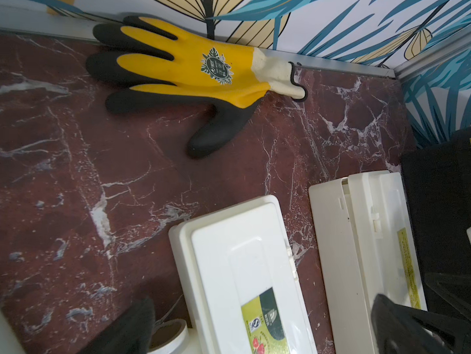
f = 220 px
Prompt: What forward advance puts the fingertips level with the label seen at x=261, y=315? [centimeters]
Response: Roughly 4 cm.

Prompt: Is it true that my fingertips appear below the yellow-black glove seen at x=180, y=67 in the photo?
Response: Yes.

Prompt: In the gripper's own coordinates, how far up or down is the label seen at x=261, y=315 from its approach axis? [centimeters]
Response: 7 cm down.

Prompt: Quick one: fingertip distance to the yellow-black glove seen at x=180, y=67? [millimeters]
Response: Roughly 230 mm.

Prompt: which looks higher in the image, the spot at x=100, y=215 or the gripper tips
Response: The spot at x=100, y=215.

